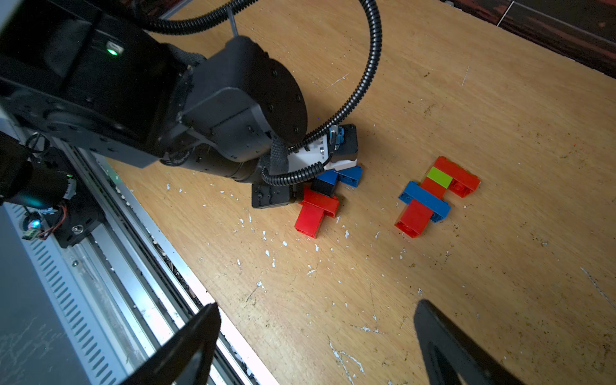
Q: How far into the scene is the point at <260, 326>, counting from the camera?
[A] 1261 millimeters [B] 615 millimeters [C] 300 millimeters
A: C
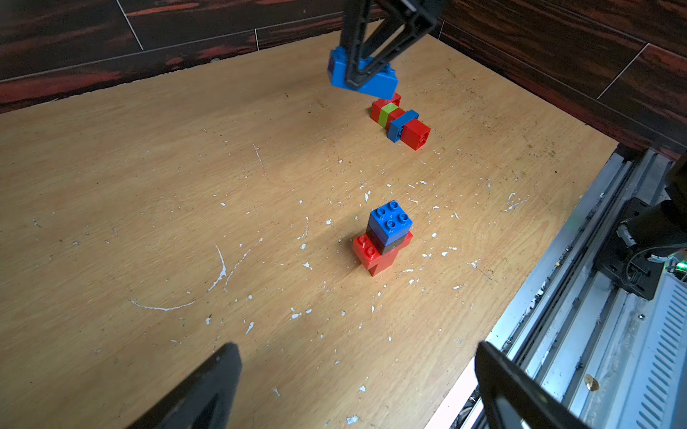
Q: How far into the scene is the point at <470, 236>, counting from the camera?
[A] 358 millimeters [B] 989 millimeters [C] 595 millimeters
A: A
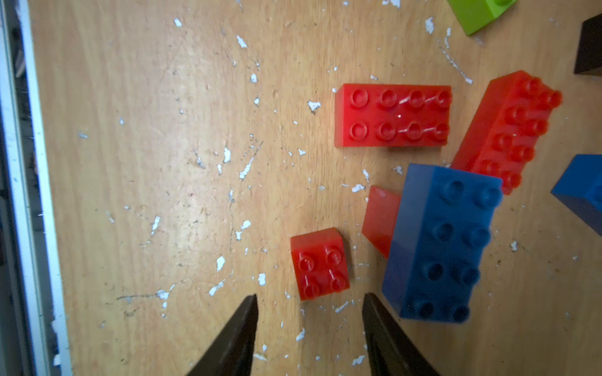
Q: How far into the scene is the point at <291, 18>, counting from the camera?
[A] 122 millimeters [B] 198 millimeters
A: A
